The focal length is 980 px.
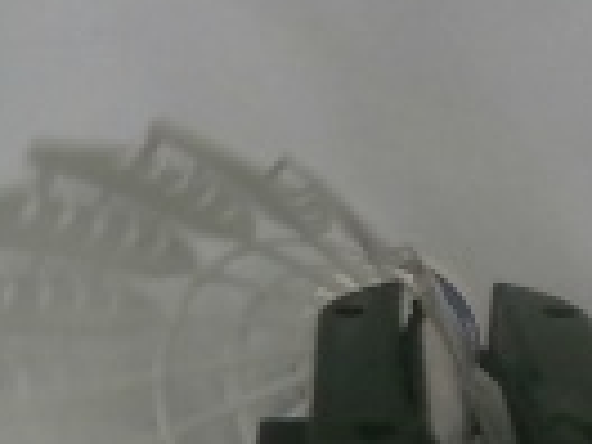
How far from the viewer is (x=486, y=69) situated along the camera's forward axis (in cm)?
17.9

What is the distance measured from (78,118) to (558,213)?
8.4 cm

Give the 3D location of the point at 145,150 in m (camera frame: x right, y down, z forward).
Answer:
(-0.025, -0.012, 0.169)

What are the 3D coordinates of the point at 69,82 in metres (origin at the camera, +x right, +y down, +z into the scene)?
(-0.039, -0.024, 0.175)

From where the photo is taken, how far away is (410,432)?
8.0 centimetres

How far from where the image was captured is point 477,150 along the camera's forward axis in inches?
6.77

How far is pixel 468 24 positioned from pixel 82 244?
0.081m

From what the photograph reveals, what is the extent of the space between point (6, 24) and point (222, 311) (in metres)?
0.066

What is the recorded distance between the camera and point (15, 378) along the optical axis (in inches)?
5.92

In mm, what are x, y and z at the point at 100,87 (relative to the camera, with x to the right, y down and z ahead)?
(-34, -23, 175)

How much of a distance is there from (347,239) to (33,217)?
52 millimetres

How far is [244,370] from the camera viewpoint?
0.508 feet

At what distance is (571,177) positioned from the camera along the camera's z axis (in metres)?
0.170

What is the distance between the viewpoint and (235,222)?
6.52 inches

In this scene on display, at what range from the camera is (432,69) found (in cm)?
17.9

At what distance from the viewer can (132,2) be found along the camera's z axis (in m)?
0.183
